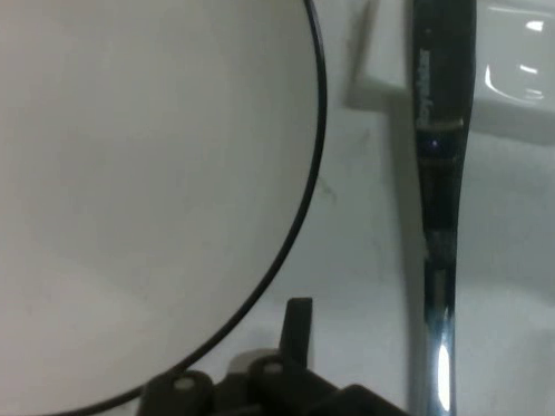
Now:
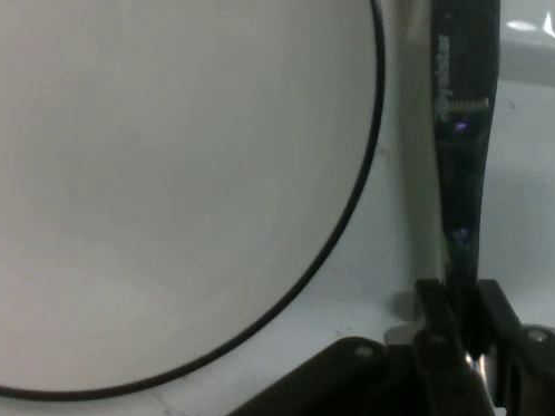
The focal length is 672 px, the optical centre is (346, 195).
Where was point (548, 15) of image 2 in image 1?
[488, 68]
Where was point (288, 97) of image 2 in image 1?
[237, 135]
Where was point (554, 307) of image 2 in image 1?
[489, 347]
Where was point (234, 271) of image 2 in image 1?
[177, 303]
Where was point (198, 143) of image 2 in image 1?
[148, 176]
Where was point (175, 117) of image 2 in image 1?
[127, 150]
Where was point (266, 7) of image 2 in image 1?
[220, 48]
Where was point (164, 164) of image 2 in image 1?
[113, 195]
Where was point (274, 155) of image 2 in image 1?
[222, 190]
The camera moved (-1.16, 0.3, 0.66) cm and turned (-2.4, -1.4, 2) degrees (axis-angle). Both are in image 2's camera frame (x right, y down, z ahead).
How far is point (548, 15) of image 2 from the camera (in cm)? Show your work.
Match in image 1: (488, 68)
Lens distortion: small
With the camera's turn undone = (488, 68) rotated by (2.4, 1.4, -2) degrees = (502, 33)
Disparity in x = 502 - 548 = -46 px
Pixels from centre = 502 - 346 = 156 px
Depth = (focal length · move right - pixels from centre · move ahead) / disparity = (672 · (-1.16) - 156 · 0.66) / (-46) = (-779.52 - 102.96) / (-46) = -882.48 / (-46) = 19.2 cm
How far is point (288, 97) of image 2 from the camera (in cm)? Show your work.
Match in image 1: (237, 135)
Lens distortion: small
With the camera's turn undone = (237, 135) rotated by (2.4, 1.4, -2) degrees = (251, 110)
Disparity in x = 251 - 288 = -37 px
Pixels from centre = 251 - 346 = -95 px
Depth = (focal length · move right - pixels from centre · move ahead) / disparity = (672 · (-1.16) - (-95) · 0.66) / (-37) = (-779.52 - (-62.7)) / (-37) = -716.82 / (-37) = 19.4 cm
